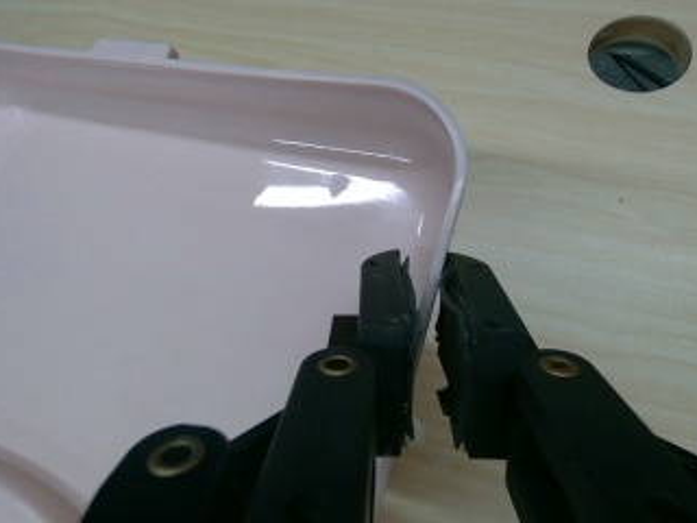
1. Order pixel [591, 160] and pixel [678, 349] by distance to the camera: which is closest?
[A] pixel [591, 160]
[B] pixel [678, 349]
B
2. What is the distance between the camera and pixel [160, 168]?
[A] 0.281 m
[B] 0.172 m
B
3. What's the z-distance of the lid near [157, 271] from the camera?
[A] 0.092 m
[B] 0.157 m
B
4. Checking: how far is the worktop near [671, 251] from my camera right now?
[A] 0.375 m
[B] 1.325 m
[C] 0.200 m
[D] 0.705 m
C
